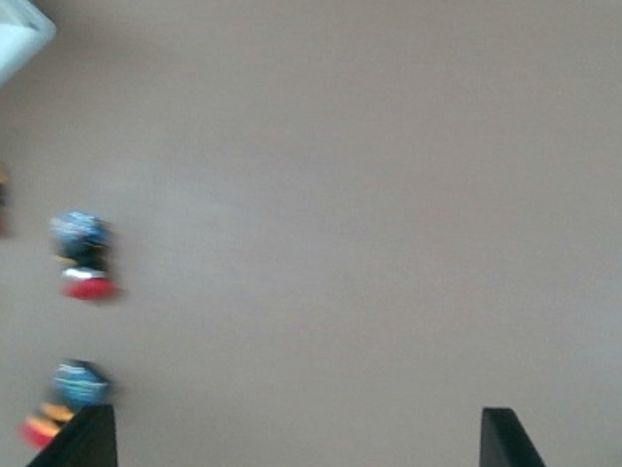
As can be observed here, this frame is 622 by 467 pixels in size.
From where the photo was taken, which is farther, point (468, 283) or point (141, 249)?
point (141, 249)

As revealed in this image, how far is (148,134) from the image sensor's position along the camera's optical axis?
24.63 inches

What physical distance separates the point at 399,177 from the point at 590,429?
0.26 metres

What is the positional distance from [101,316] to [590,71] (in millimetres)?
501

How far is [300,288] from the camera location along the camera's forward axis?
1.825 ft

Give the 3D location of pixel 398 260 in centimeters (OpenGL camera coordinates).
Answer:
(7.6, -2.3, -54.1)

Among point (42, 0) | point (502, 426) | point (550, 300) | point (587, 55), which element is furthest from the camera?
point (42, 0)

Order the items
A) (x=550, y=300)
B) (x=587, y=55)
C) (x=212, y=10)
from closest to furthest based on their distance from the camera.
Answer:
1. (x=550, y=300)
2. (x=587, y=55)
3. (x=212, y=10)

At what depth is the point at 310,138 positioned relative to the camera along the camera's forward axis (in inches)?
22.99

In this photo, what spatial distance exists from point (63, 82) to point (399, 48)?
1.173 feet

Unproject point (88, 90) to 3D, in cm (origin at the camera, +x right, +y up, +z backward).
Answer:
(-23.2, 15.0, -65.3)

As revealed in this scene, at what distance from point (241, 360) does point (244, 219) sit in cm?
12.8

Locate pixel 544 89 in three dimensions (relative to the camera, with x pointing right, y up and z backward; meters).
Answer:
(0.209, 0.129, -0.542)

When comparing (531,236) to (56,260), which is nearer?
(531,236)

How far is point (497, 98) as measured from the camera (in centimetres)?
55.0

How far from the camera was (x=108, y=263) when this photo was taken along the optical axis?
1.982 feet

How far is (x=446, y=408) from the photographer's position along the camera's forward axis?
0.51m

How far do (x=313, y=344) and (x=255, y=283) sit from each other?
0.08m

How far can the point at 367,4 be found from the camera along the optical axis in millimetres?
599

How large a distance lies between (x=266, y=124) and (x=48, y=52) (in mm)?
271

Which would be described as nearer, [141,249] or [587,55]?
[587,55]

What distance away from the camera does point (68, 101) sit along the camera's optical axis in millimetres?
656

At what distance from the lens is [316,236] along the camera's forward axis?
0.56 metres
